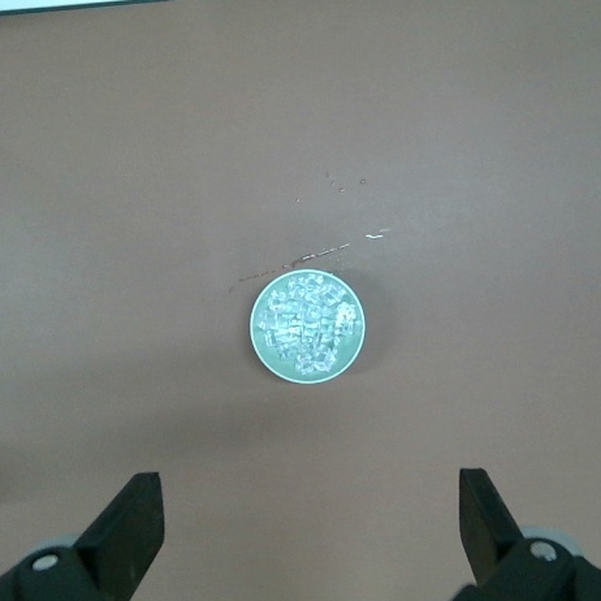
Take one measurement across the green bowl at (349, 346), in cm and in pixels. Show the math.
Physical size: about 13.6 cm
Edge pixels: (250, 326), (364, 326)
Size in pixels = 364 - 250 = 114 px
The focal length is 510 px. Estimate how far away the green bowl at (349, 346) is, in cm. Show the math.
Depth = focal length * physical size / size in pixels = 510 * 13.6 / 114 = 60.8 cm
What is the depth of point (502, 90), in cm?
63.8
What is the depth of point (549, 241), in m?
0.65
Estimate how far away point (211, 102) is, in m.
0.62
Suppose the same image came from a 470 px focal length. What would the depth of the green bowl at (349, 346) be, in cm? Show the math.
Depth = focal length * physical size / size in pixels = 470 * 13.6 / 114 = 56.1 cm
